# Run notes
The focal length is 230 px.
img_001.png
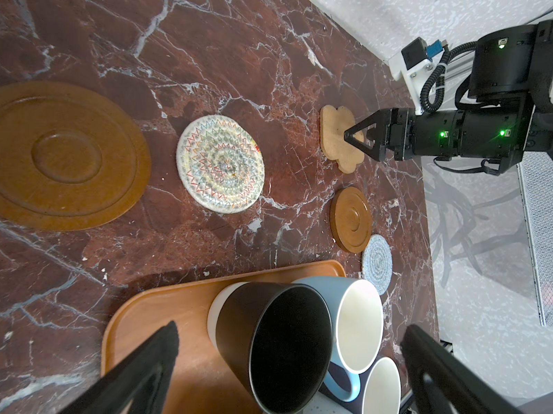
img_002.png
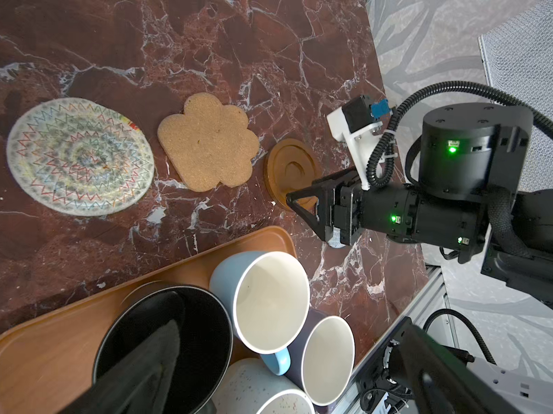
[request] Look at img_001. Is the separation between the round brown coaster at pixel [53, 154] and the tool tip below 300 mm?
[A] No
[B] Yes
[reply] [B]
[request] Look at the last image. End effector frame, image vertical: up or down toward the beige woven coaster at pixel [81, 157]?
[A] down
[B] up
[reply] [B]
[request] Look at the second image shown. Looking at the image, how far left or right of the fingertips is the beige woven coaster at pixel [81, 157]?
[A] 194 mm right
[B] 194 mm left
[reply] [B]
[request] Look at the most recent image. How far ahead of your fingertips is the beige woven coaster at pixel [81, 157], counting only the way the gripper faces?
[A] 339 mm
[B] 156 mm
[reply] [B]
